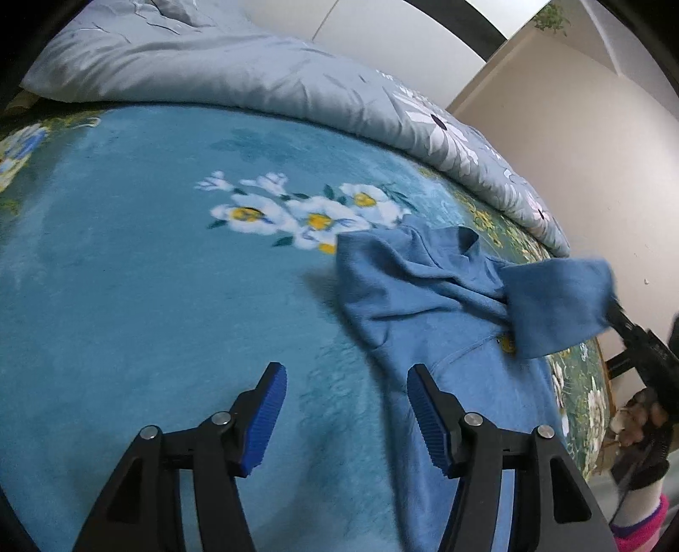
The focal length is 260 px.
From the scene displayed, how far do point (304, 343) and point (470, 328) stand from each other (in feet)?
0.548

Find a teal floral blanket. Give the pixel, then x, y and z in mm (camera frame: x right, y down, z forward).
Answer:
(149, 276), at (-123, -14, 130)

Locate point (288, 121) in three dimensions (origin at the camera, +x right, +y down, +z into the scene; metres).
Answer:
(-0.076, -0.242, 0.292)

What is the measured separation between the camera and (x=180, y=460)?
58 millimetres

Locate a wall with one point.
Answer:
[594,140]

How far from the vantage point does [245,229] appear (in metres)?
0.184

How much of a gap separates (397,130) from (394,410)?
1.293ft

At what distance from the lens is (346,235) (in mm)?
180

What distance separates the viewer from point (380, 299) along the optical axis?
0.615 feet

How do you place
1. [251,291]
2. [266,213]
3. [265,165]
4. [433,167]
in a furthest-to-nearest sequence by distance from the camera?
[433,167] > [265,165] > [266,213] > [251,291]

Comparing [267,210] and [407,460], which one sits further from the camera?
[267,210]

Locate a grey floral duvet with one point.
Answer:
(255, 72)

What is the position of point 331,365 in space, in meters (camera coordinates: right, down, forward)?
(-0.008, 0.042, 0.162)

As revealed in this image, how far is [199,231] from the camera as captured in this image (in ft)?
0.537

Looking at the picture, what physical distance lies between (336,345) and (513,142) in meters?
2.926

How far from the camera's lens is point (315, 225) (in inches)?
8.65

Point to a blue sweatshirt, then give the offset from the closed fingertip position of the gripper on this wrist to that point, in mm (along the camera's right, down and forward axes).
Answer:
(433, 297), offset (80, -36, 92)

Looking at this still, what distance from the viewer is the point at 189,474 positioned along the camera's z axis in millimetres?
92

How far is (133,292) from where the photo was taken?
121mm

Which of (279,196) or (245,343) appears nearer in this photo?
(245,343)

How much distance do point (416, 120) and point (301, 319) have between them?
0.401m
